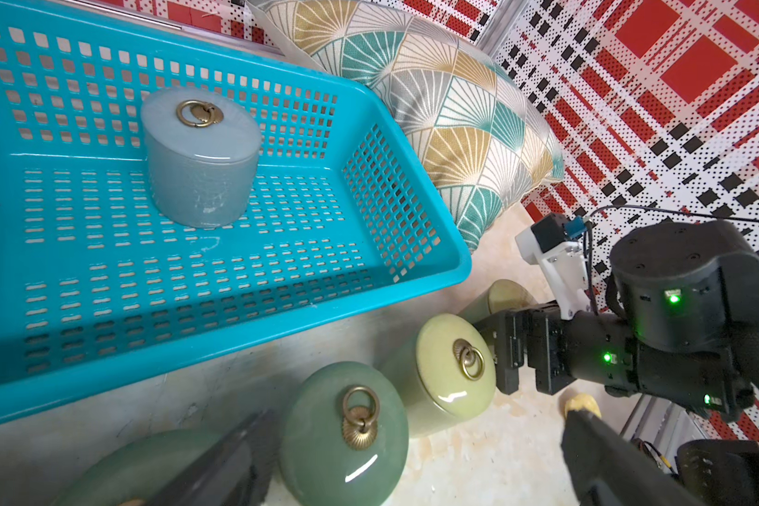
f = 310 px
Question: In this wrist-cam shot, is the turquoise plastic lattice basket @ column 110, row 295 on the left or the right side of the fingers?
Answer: The turquoise plastic lattice basket @ column 110, row 295? left.

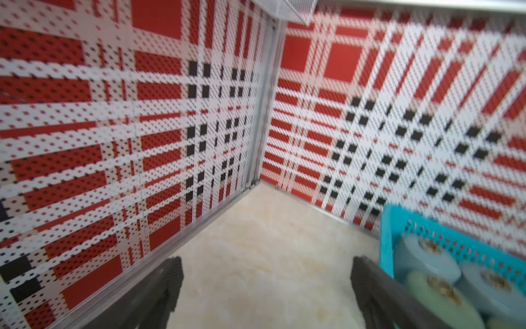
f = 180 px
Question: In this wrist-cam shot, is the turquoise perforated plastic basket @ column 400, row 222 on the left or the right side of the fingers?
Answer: The turquoise perforated plastic basket @ column 400, row 222? right.

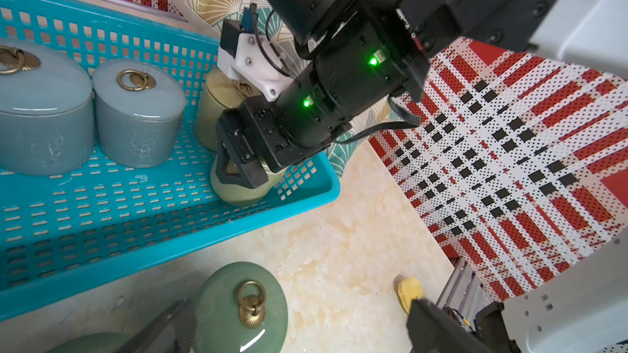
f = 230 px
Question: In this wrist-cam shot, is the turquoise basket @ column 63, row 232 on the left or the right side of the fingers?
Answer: The turquoise basket @ column 63, row 232? left.

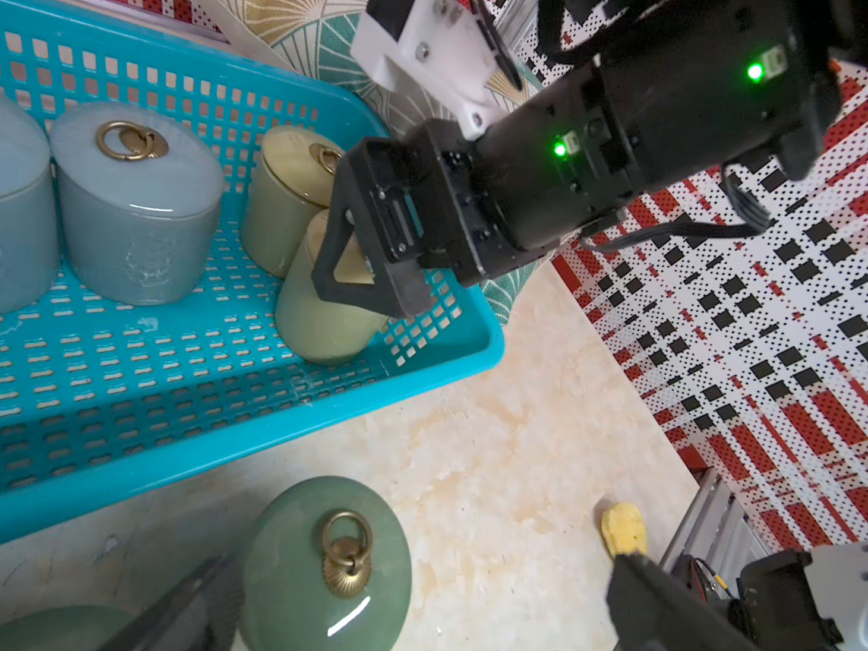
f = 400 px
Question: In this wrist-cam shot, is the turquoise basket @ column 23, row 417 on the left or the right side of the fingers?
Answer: The turquoise basket @ column 23, row 417? left.

